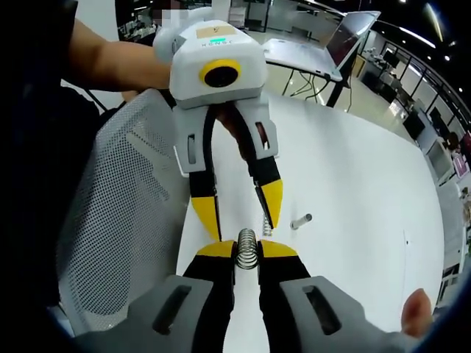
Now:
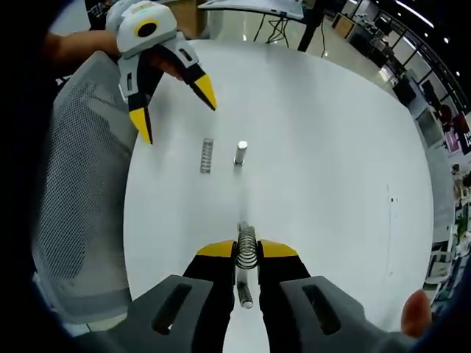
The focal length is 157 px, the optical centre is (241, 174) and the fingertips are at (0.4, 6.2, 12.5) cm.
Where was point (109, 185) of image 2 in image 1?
[160, 237]
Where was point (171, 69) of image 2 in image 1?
[233, 134]
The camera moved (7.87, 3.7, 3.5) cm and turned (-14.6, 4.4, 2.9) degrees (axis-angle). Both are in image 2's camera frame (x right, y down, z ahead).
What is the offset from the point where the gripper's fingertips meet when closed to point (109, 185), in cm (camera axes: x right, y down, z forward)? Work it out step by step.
Same point in image 1: (160, 237)
Lens distortion: too large to triangulate
Estimated depth ~ 20.1 cm
Right of the camera ~ -23.2 cm
Down from the camera ~ 1.9 cm
From the fingertips = (right, down, depth) - fingertips = (-23.2, 1.9, 20.1) - (0.4, 6.2, 12.5) = (-23.6, -4.3, 7.6) cm
Is that point where the fingertips would close? no
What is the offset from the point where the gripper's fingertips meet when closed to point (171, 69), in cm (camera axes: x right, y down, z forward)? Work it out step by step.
Same point in image 1: (233, 134)
Lens distortion: too large to triangulate
Estimated depth ~ 17.2 cm
Right of the camera ~ -10.2 cm
Down from the camera ~ -15.3 cm
From the fingertips = (right, down, depth) - fingertips = (-10.2, -15.3, 17.2) - (0.4, 6.2, 12.5) = (-10.6, -21.5, 4.7) cm
Is that point where the fingertips would close? no
